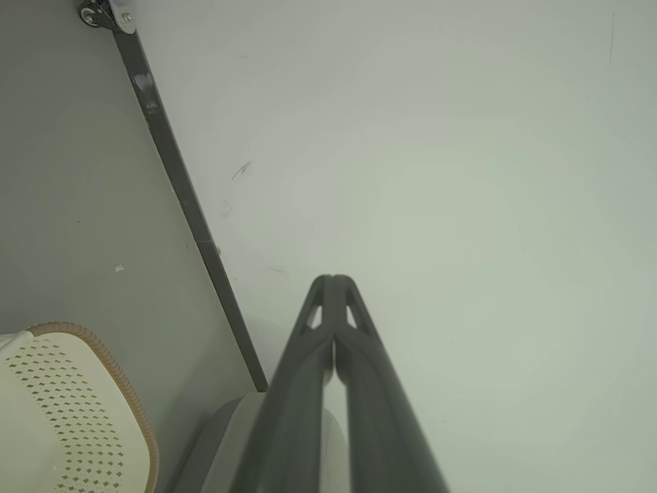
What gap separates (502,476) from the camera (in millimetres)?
1141

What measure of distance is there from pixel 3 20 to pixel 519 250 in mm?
956

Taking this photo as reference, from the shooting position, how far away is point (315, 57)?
617 millimetres

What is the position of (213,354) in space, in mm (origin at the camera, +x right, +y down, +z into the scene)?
(-317, 298, 912)

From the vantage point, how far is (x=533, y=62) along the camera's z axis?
0.543 meters

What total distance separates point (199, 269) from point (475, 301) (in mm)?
712

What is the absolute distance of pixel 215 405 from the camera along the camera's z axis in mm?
901

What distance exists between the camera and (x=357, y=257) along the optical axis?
814mm

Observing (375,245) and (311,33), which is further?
(375,245)

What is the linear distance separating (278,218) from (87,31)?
490 mm

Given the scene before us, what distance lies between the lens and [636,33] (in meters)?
0.480

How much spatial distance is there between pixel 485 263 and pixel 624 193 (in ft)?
0.938

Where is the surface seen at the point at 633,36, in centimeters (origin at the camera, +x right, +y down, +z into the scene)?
(47.4, -32.9, 48.3)

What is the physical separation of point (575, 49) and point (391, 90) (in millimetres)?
301

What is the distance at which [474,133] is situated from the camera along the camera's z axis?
0.622 metres

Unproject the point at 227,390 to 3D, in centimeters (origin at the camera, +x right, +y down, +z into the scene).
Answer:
(-29.7, 42.5, 96.8)

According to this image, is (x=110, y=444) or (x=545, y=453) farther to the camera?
(x=545, y=453)

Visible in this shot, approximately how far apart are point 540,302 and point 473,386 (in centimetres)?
34.9

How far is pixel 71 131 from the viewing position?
21.61 inches

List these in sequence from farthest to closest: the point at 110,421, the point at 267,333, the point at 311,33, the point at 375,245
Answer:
1. the point at 267,333
2. the point at 375,245
3. the point at 311,33
4. the point at 110,421

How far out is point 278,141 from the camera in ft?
2.327

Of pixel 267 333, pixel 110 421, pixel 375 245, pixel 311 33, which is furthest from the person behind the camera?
pixel 267 333

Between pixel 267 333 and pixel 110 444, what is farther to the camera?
pixel 267 333
